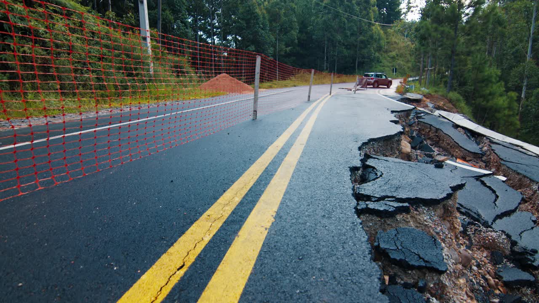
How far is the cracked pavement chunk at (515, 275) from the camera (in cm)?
229.3
